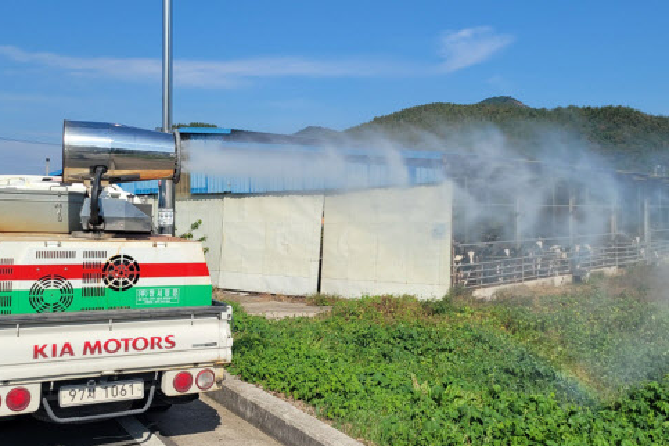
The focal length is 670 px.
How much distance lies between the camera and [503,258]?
1827cm

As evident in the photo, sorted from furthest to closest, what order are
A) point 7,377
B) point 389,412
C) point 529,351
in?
1. point 529,351
2. point 389,412
3. point 7,377

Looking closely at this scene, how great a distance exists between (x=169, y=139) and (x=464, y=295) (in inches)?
364

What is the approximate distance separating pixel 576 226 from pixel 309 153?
37.1 feet

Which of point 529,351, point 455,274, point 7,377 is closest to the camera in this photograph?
point 7,377

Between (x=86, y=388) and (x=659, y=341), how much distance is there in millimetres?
9160

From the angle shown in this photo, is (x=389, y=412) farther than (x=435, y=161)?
No

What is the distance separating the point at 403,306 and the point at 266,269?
4.96m

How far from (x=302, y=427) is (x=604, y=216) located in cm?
2229

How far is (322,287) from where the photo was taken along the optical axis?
1593 centimetres

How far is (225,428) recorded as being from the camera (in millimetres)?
6191

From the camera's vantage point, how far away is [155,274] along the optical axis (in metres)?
5.80

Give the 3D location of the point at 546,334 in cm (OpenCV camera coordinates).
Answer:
(360, 190, 1124)

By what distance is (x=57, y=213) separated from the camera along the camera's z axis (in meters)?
6.83

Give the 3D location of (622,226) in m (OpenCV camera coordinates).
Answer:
(11.36, 0.14, 26.19)

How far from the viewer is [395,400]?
6.02 meters

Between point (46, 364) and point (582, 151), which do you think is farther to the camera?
point (582, 151)

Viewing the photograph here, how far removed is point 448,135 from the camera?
26.7 m

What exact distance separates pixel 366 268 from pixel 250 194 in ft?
13.8

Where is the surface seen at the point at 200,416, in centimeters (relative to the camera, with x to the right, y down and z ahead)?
(-133, 192, 657)

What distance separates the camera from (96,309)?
18.1 ft

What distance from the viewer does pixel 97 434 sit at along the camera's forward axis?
5976 mm

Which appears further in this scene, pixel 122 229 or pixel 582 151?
pixel 582 151
